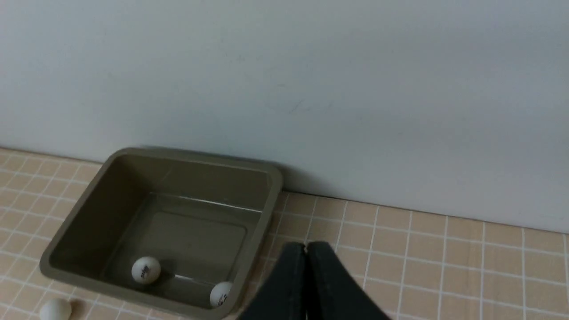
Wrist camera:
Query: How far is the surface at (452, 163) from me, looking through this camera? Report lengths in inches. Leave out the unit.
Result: 19.1
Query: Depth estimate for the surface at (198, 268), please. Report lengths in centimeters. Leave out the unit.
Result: 60.4
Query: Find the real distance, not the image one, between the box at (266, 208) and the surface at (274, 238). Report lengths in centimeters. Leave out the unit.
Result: 9.1
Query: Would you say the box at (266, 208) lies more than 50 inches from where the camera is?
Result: Nope
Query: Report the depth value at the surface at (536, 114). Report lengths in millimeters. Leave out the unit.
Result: 387
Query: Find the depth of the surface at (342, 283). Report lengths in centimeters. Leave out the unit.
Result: 8.9
